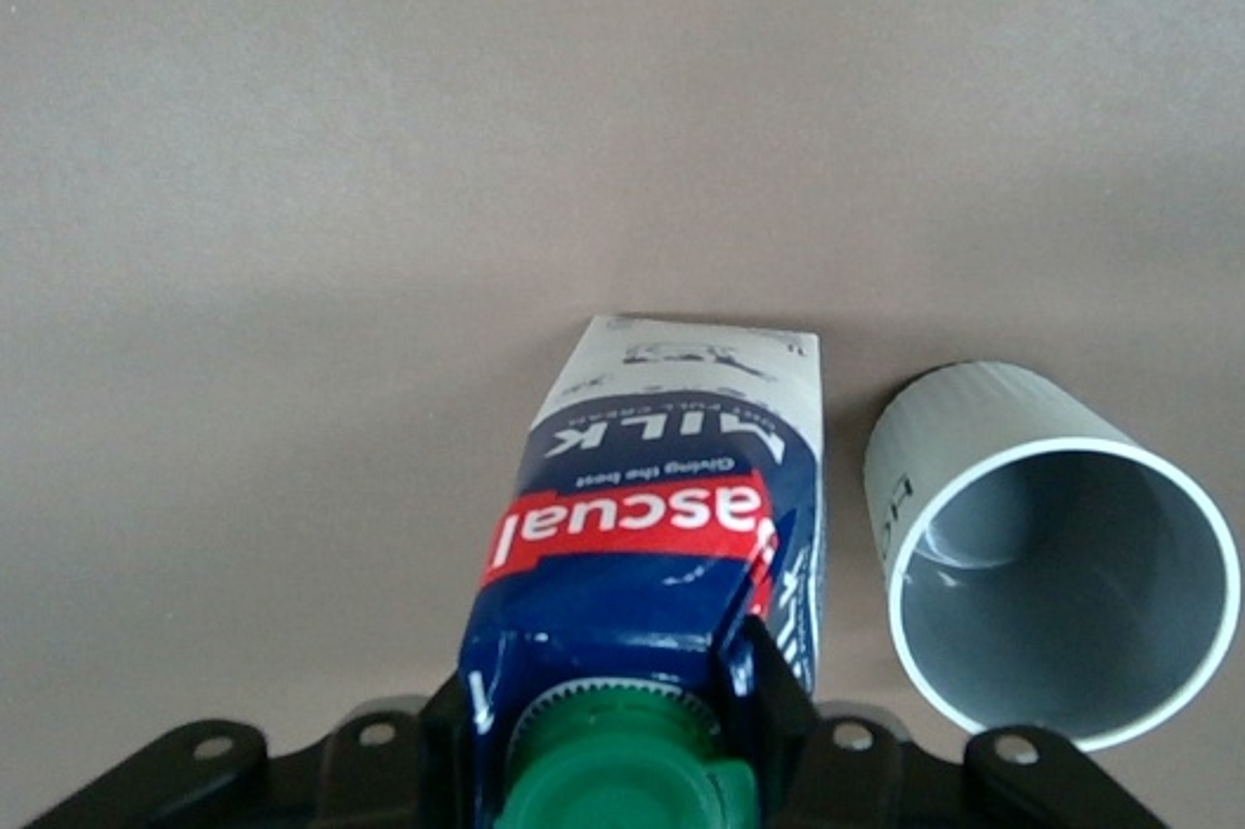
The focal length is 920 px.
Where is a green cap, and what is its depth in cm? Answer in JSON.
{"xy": [627, 808], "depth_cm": 12.3}
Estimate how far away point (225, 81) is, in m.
0.310
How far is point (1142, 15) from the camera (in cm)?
27.8
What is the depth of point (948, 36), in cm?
28.5
